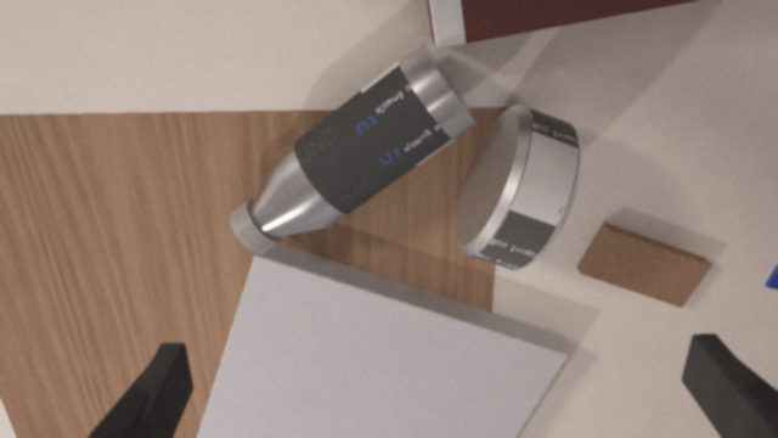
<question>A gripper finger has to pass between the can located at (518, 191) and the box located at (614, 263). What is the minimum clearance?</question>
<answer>~6.2 centimeters.</answer>
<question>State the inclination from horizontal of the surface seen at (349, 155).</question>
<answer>~16°.</answer>
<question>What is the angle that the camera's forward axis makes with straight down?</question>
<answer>~26°.</answer>
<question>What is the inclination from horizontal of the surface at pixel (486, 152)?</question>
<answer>~90°.</answer>
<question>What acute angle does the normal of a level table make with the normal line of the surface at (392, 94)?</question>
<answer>~45°.</answer>
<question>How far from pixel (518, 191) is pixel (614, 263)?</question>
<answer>~13.8 centimeters.</answer>
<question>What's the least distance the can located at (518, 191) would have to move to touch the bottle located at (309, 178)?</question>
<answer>~1.3 centimeters.</answer>
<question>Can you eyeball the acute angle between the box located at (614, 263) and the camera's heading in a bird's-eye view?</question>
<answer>~70°.</answer>
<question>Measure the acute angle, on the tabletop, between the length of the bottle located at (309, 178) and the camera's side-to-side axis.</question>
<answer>~37°.</answer>
